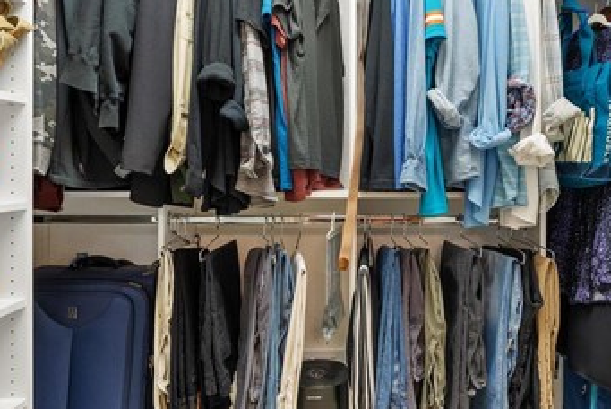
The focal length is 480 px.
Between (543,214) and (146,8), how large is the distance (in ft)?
4.69

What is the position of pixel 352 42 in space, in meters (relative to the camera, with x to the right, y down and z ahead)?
(0.16, -0.54, 1.55)

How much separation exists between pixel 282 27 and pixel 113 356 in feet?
4.06

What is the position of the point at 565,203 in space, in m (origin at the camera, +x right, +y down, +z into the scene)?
(0.93, -0.01, 1.62)

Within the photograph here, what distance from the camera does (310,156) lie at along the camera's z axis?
1428 millimetres

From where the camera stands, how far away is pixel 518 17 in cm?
139

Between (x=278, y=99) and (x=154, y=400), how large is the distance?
101cm

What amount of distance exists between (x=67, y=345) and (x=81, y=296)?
0.52 ft

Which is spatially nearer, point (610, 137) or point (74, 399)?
point (610, 137)

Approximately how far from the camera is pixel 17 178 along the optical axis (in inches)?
53.4

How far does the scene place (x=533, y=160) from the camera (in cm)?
136

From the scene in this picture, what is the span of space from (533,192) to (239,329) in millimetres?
1074

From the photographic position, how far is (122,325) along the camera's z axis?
5.78 feet

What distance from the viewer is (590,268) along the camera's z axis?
148 centimetres

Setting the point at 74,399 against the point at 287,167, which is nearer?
the point at 287,167

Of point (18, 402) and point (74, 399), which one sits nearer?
point (18, 402)

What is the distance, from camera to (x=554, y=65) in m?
1.42

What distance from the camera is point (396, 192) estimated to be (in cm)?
160

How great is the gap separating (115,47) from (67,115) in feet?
0.86

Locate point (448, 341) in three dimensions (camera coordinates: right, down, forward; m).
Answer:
(0.49, 0.46, 1.62)

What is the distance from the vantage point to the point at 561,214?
163 centimetres
